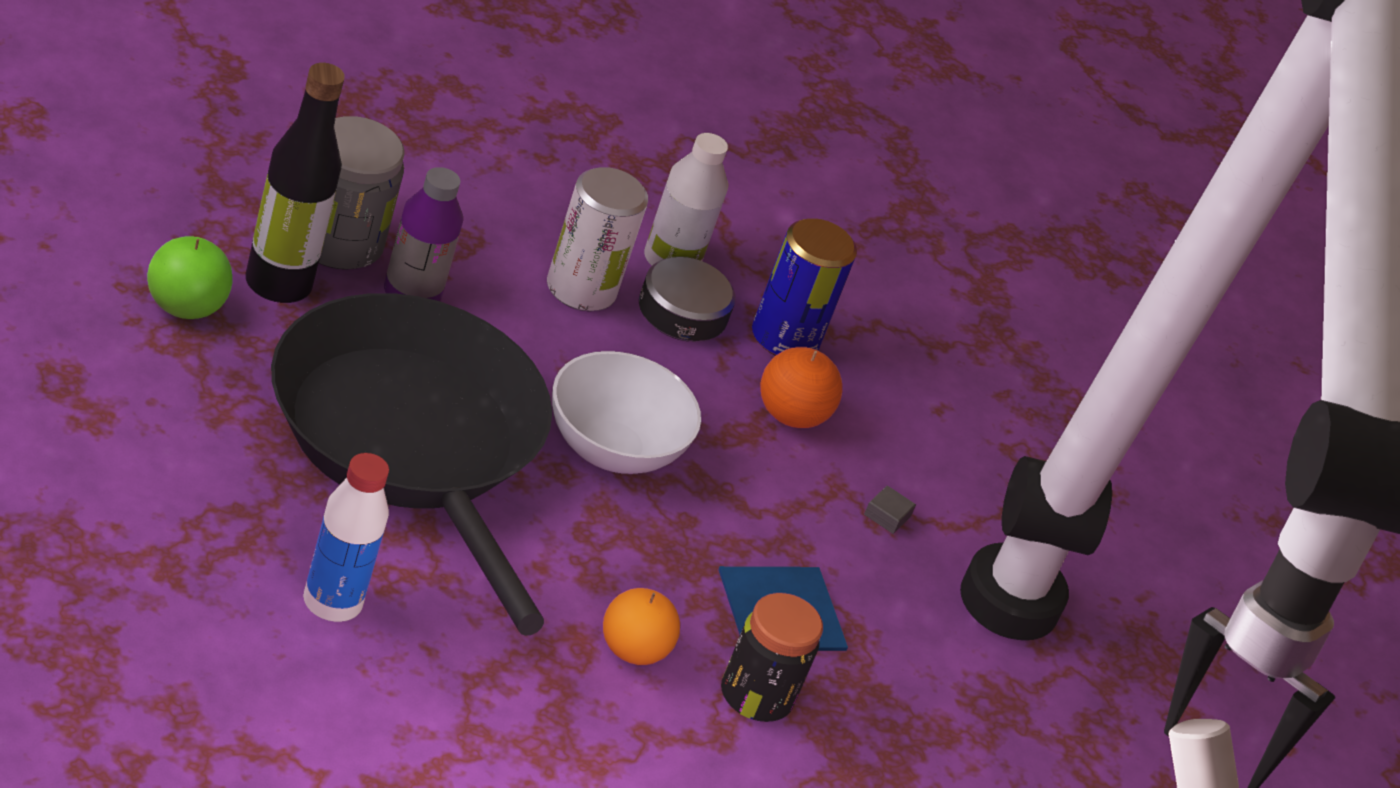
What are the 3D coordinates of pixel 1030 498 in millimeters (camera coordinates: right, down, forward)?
(272, 86, 2441)

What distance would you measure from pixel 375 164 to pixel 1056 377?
68.6 cm

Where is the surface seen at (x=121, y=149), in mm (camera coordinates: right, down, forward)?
(-524, -222, 2684)

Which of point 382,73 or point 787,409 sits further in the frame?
point 382,73

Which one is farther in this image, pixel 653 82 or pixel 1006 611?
pixel 653 82

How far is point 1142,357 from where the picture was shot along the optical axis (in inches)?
90.05

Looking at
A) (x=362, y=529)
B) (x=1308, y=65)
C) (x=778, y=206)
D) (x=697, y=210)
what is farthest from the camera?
(x=778, y=206)

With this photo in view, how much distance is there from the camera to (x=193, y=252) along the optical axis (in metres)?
2.507

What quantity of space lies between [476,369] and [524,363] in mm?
49

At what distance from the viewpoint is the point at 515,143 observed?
2.848m

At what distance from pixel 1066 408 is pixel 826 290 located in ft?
0.913

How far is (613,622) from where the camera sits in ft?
7.737

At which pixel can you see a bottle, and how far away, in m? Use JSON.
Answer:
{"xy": [349, 541], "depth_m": 2.275}

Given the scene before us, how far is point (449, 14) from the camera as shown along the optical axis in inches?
117.07

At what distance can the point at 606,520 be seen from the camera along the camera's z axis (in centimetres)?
250.0

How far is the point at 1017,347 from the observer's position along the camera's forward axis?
9.268 ft

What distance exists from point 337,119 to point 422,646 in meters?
0.528

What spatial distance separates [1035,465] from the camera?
8.060 feet
